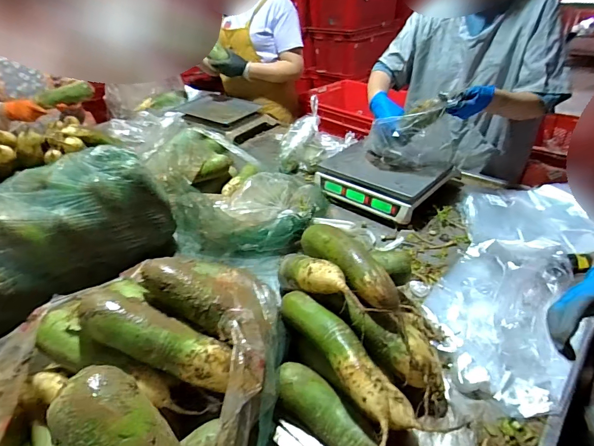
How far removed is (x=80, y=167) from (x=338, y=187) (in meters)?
0.676

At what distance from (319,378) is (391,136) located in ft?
2.332

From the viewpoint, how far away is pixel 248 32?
1.681 metres

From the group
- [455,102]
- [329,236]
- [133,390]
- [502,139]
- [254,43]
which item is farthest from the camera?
[254,43]

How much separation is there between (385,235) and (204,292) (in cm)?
53.6

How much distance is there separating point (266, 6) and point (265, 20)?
55 millimetres

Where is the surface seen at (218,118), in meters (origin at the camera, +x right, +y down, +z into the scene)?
(-0.326, -0.435, 1.566)

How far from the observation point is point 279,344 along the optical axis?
2.076 ft

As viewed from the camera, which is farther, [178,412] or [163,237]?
[163,237]

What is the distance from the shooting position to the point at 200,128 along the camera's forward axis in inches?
51.80

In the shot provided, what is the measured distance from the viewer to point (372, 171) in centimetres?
109.9

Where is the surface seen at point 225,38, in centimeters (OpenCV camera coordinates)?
(-32.6, -84.6, 172.5)

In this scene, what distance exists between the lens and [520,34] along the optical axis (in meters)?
1.083

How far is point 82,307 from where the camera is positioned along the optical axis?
540 mm

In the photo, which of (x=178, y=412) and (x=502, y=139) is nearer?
(x=178, y=412)

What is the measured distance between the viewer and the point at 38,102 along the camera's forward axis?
5.234ft

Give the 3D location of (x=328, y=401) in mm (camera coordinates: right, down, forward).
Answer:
(47, 262, 553)

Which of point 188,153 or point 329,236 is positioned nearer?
point 329,236

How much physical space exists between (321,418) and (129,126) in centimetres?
159.2

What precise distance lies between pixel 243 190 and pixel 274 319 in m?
0.397

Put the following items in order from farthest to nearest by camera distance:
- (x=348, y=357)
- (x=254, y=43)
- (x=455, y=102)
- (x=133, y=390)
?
1. (x=254, y=43)
2. (x=455, y=102)
3. (x=348, y=357)
4. (x=133, y=390)

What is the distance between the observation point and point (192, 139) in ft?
4.203

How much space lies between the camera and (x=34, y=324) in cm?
56.1
